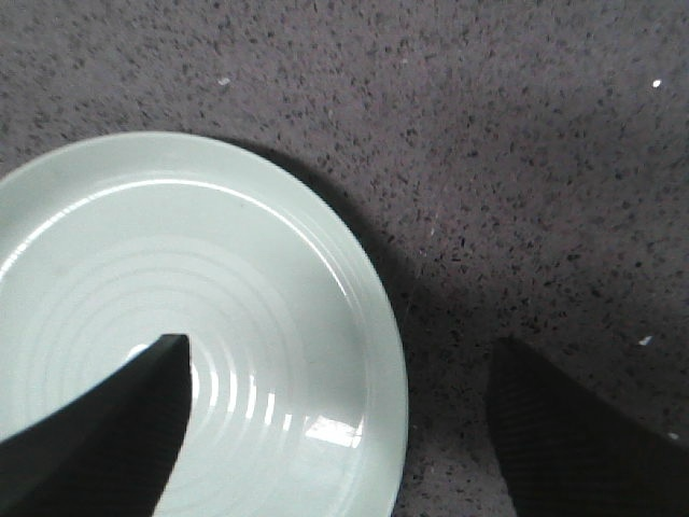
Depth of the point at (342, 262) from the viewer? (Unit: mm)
199 mm

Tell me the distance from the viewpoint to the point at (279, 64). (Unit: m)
0.212 m

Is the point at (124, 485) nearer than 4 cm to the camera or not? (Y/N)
N

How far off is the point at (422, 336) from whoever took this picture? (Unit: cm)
19.6 cm

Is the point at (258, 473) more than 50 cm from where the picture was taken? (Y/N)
N

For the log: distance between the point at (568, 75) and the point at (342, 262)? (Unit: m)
0.110 m

